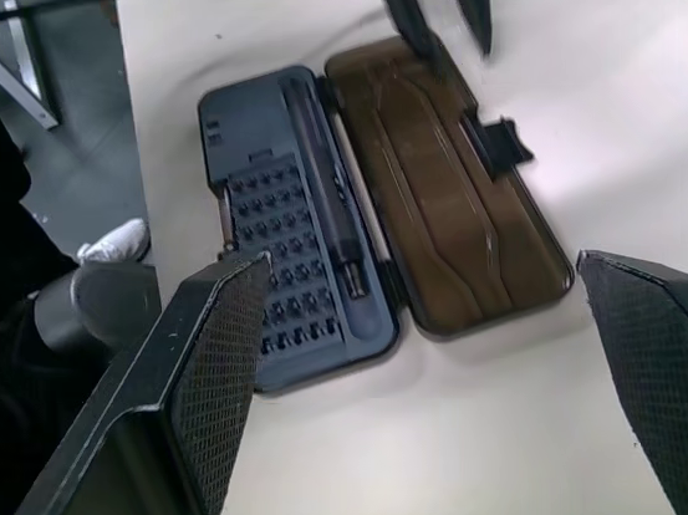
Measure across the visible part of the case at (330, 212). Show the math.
True size ≈ 17.8 cm
Endpoints: (225, 246), (526, 151)
Size in pixels = √((526 - 225)² + (246 - 151)²) = 316 px
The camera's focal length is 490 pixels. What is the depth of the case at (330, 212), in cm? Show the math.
Distance from the camera = focal length · true size / size in pixels = 490 · 17.8 / 316 = 27.6 cm
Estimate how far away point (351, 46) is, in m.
0.349
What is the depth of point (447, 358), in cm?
23.4
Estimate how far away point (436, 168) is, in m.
0.287
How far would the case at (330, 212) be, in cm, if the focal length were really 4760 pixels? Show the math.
Distance from the camera = focal length · true size / size in pixels = 4760 · 17.8 / 316 = 268.1 cm
